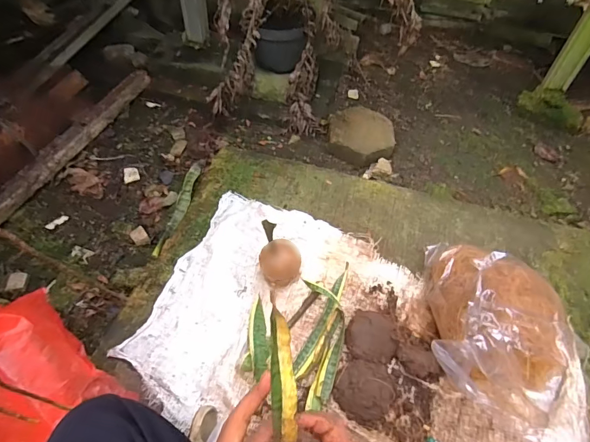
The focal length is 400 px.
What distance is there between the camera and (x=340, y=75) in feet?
4.723

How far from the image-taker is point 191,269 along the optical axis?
883mm

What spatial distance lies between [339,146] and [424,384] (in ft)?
2.247

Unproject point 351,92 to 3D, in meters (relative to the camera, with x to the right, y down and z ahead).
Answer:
(0.200, -0.457, 1.413)

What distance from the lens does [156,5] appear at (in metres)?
1.546

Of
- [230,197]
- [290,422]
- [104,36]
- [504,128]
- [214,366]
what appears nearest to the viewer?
[290,422]

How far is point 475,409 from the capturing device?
2.432ft

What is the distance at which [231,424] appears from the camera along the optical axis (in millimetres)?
351

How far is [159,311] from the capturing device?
82.9 centimetres

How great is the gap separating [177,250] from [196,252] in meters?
0.049

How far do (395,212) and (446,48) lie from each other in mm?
982

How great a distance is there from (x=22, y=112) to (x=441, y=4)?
1622 millimetres

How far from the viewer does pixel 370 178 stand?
116.6cm

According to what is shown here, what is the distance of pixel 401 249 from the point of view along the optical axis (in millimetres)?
962

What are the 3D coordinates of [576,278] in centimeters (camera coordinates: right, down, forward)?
(66.9, 13.7, 93.7)

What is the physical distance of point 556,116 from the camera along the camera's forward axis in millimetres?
1290

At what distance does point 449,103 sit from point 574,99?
462 millimetres

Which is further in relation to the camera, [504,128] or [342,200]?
[504,128]

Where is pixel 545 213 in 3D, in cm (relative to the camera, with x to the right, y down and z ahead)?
(68.7, -2.0, 108.4)

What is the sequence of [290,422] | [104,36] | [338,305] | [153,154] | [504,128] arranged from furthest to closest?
[104,36], [504,128], [153,154], [338,305], [290,422]

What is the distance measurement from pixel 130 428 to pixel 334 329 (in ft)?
1.427
